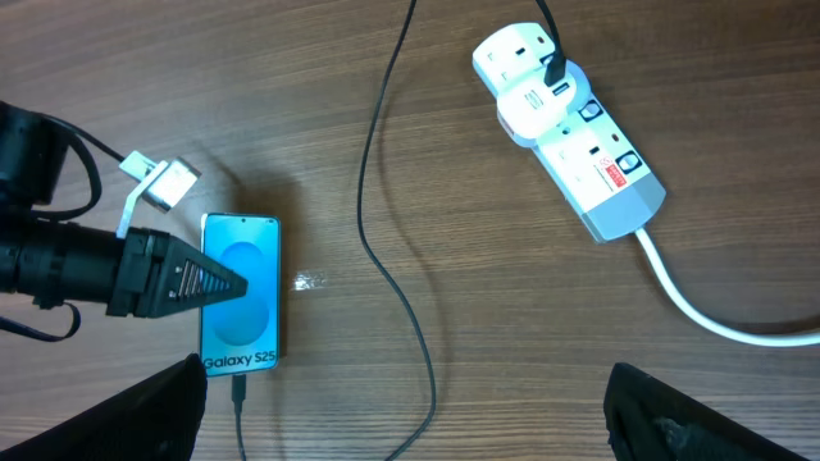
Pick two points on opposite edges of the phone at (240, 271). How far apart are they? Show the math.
Physical span ~ 14.2 cm
Edge pixels: (239, 373), (241, 216)
Span in pixels = sqrt((241 - 239)**2 + (373 - 216)**2) = 157 px
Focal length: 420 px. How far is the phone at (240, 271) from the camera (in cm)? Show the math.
Depth = focal length * physical span / span in pixels = 420 * 14.2 / 157 = 38.0 cm
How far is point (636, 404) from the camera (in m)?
0.082
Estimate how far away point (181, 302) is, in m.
0.332
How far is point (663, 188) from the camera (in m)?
0.338
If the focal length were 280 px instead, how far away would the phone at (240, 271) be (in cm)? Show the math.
Depth = focal length * physical span / span in pixels = 280 * 14.2 / 157 = 25.3 cm
